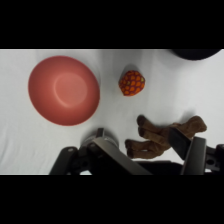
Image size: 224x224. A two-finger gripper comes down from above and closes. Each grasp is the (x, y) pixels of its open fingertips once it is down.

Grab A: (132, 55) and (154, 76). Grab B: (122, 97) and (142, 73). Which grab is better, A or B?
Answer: B

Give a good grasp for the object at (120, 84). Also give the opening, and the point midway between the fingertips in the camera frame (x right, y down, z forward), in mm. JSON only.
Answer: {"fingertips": [[123, 97], [138, 68]], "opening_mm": 90, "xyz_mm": [51, -84, 338]}

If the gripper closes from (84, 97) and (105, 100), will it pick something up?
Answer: Yes

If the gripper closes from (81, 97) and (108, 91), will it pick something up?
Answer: Yes

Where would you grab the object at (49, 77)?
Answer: [[82, 100], [105, 102]]

